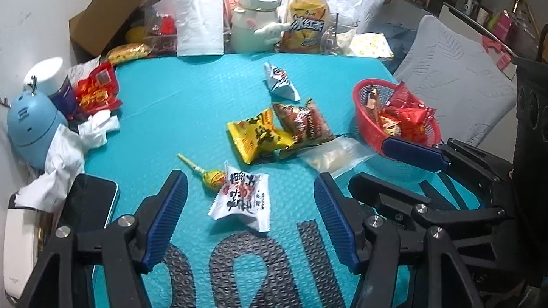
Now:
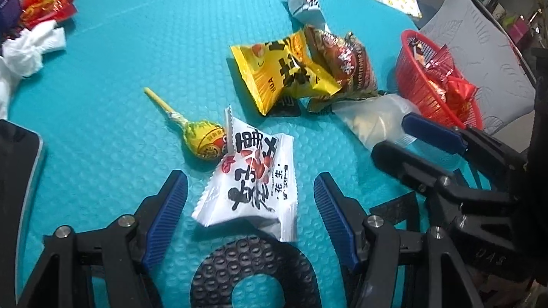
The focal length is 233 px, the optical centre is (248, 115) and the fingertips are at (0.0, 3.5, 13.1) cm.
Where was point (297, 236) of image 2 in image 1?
[271, 231]
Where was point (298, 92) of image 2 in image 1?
[269, 147]
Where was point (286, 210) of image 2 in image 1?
[262, 215]
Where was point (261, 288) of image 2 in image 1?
[251, 262]
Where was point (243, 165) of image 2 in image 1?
[234, 189]
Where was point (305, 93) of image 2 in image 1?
[274, 147]
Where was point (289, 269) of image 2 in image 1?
[269, 251]
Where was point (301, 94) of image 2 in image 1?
[272, 148]
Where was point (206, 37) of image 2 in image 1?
[212, 117]
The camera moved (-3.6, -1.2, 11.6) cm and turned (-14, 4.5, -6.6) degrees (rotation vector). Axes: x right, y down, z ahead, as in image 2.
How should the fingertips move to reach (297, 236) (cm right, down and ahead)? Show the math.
Match in image 1: (271, 231)
Lens distortion: large, but it has little effect on this depth
With the camera's turn undone = (271, 231) rotated by (14, -4.5, 6.6) degrees = (242, 167)
Shift in y = 167 - 236 = -69 px
Pixels from centre = 167 - 115 = 52 px
Depth = (focal length · move down - pixels from centre · move ahead) / shift = (233 · (-1.2) - 52 · 11.6) / (-69) = (-279.6 - 603.2) / (-69) = -882.8 / (-69) = 12.8 cm
Right of the camera ≈ 3.0 cm
Down from the camera ≈ 7.5 cm
Offset = (right, down, depth) - fingertips = (3.0, 7.5, 12.8) - (0.0, 3.5, 13.1) = (3.0, 4.0, -0.3) cm
Would the fingertips close on that exact spot? no
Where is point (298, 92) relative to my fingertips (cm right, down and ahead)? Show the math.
Match in image 1: (269, 147)
Lens distortion: small
With the camera's turn undone = (269, 147) rotated by (14, -4.5, 6.6) degrees = (250, 91)
Shift in x = 250 - 298 = -48 px
Pixels from centre = 250 - 248 = 2 px
Depth = (focal length · move right - pixels from centre · move ahead) / shift = (233 · (-3.6) - 2 · 11.6) / (-48) = (-838.8 - 23.2) / (-48) = -862 / (-48) = 18.0 cm
Right of the camera = (x - centre x) · depth / focal length = (298 - 248) · 18.0 / 233 = 3.9 cm
Down from the camera = (y - centre y) · depth / focal length = (92 - 115) · 18.0 / 233 = -1.8 cm
Offset = (right, down, depth) - fingertips = (3.9, -1.8, 18.0) - (0.0, 3.5, 13.1) = (3.9, -5.3, 4.9) cm
Would the fingertips close on that exact spot? no
